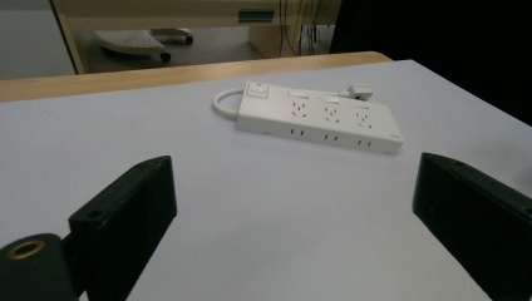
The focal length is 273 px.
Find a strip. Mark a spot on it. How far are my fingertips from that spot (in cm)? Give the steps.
Where the fingertips would meet: pixel (290, 166), depth ≈ 11.2 cm
Strip: pixel (320, 115), depth ≈ 35.4 cm
Ahead = object depth − fingertip depth = 35.4 − 11.2 = 24.2 cm
Right of the fingertips ≈ 6.2 cm
Down from the fingertips ≈ -5.1 cm
Distance = √(ahead² + right² + down²) = √(24.2² + 6.2² + (-5.1)²) = 25.5 cm
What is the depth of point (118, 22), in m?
1.265
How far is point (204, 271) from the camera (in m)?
0.211
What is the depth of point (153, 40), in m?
1.767
